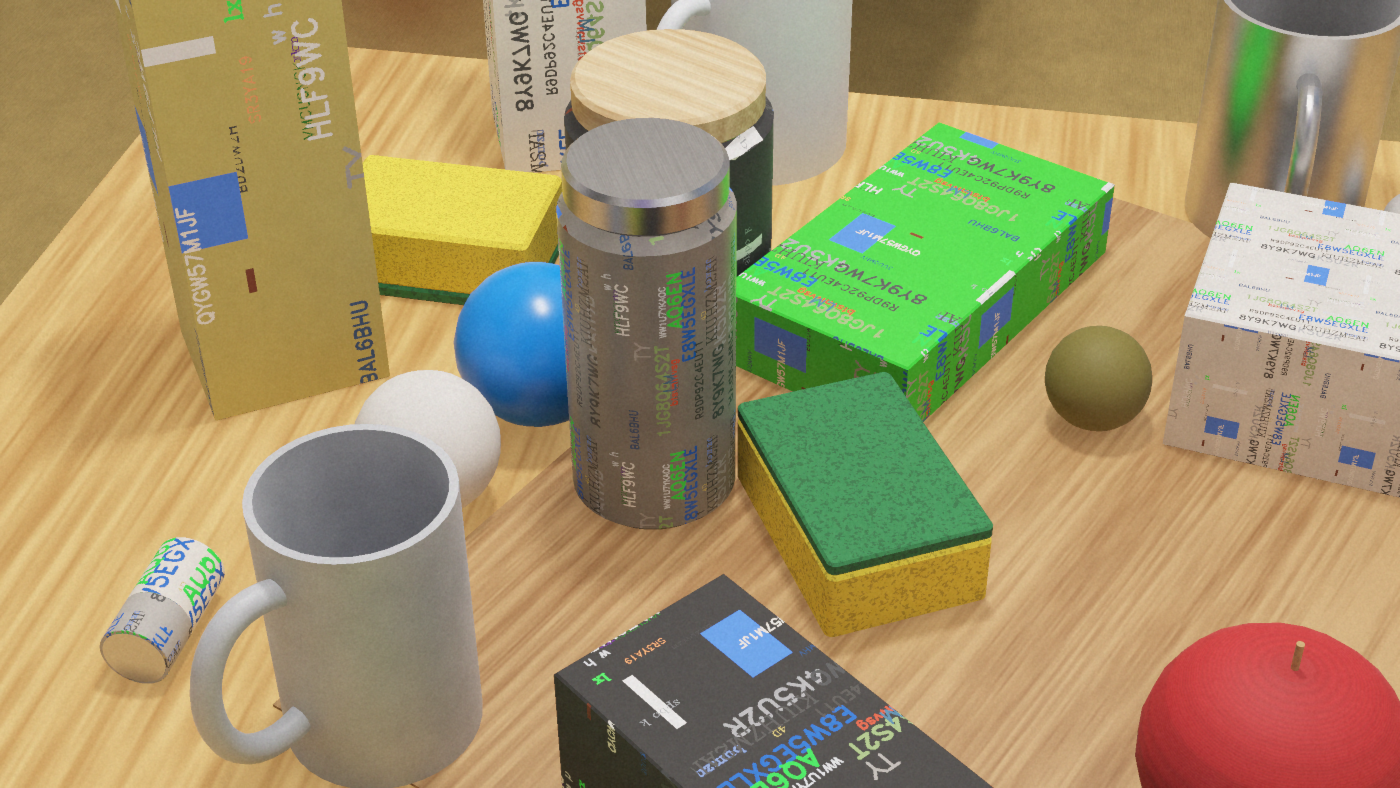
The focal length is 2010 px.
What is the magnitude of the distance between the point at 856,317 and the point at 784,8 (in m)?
0.175

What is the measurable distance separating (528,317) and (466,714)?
17.2cm

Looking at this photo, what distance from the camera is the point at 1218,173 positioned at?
91.1 cm

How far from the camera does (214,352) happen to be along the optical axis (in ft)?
2.661

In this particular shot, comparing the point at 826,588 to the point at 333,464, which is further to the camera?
the point at 826,588

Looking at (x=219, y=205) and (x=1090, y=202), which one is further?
(x=1090, y=202)

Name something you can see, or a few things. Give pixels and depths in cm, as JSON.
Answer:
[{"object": "ball", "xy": [516, 344], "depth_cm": 78.0}, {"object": "mug", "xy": [1293, 100], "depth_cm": 86.8}]

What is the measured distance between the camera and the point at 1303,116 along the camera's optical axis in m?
0.842

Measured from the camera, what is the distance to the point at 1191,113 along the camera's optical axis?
2.337 meters

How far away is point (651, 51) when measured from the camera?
84.8cm

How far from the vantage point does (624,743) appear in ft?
1.973

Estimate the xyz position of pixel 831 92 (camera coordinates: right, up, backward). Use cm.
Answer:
(6.3, 14.4, -95.7)

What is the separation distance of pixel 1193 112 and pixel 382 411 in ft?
5.791

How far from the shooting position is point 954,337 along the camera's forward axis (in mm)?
817

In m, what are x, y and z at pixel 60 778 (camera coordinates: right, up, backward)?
(-0.216, -0.130, -0.679)

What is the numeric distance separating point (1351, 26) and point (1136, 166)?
0.397ft

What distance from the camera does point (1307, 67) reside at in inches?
33.75

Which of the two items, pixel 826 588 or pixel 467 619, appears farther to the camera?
pixel 826 588
